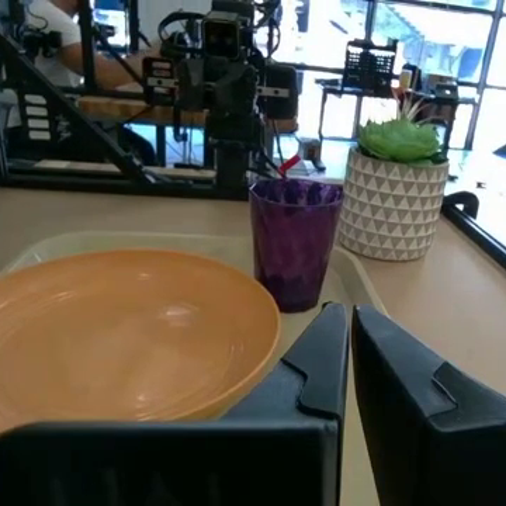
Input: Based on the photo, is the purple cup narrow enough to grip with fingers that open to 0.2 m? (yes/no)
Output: Yes
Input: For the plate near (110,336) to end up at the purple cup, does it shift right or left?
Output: Right
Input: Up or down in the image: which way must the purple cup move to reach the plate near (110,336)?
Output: Down
